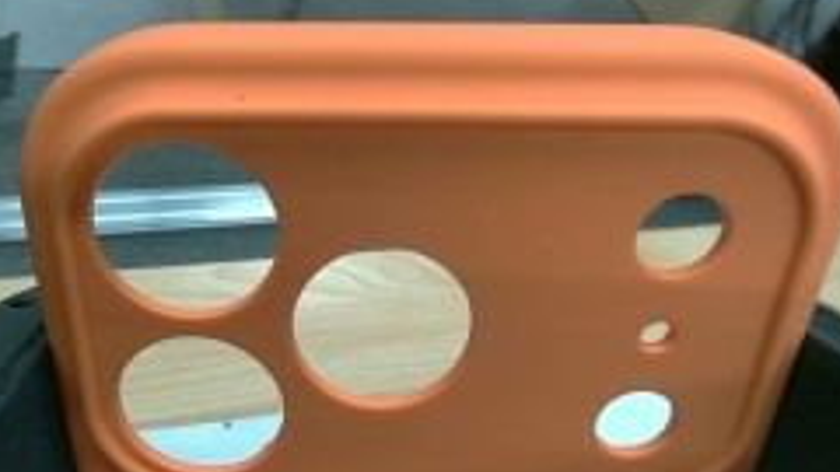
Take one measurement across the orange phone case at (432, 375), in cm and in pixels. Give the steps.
Real size ≈ 7.5 cm
Opposite edges: (61, 375), (785, 375)
Size in the image = 785 − 61 = 724 px
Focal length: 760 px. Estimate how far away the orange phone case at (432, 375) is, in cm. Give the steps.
Distance from the camera = focal length × real size / size in the image = 760 × 7.5 / 724 = 7.9 cm
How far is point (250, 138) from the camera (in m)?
0.067
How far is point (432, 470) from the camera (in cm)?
8.3
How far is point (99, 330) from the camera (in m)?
0.078
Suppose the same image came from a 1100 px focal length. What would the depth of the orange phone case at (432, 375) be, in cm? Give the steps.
Distance from the camera = focal length × real size / size in the image = 1100 × 7.5 / 724 = 11.4 cm
